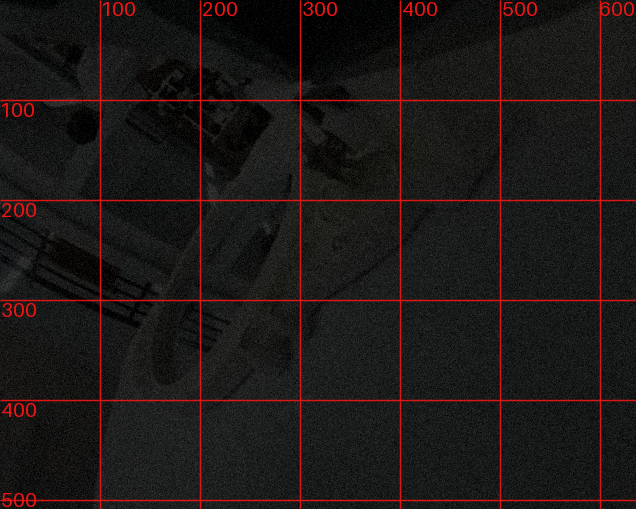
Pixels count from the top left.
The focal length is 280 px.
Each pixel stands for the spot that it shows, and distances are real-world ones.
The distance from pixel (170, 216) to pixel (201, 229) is 304.7 centimetres.
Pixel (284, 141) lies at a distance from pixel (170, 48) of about 60.3 centimetres.
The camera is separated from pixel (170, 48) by 6.5 centimetres.
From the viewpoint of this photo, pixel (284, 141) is 62.8 centimetres away.
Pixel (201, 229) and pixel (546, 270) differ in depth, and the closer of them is pixel (546, 270).
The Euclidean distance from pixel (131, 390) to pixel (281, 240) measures 87.4 centimetres.
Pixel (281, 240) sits 39.7 centimetres from the camera.
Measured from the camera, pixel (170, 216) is 335.4 centimetres away.
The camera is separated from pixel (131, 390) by 81.4 centimetres.
